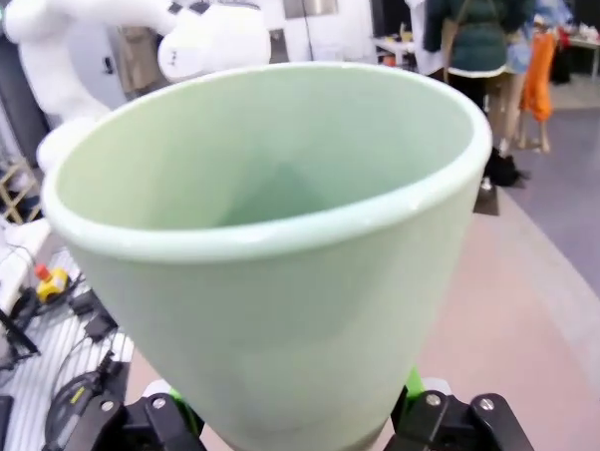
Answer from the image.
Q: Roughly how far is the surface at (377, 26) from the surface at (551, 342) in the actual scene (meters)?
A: approx. 3.850 meters
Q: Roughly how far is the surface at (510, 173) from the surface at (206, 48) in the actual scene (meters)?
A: approx. 2.179 meters
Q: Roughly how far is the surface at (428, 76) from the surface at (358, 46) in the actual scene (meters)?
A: approx. 1.868 meters
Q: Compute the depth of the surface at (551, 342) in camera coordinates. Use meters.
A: approx. 0.375 meters
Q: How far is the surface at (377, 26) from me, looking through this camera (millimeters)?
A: approx. 3437 millimeters
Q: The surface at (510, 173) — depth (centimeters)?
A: approx. 205.3 centimeters
